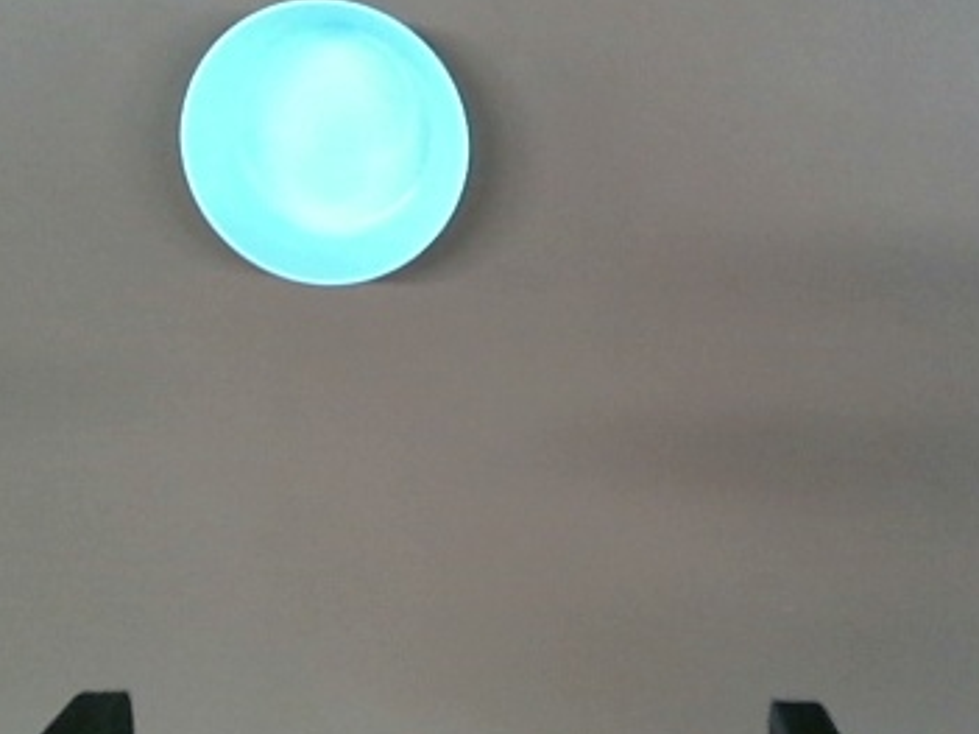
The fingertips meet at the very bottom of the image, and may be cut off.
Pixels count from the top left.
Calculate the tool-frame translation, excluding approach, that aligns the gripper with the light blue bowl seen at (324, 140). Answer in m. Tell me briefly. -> Shift 0.08 m to the left and 0.11 m up.
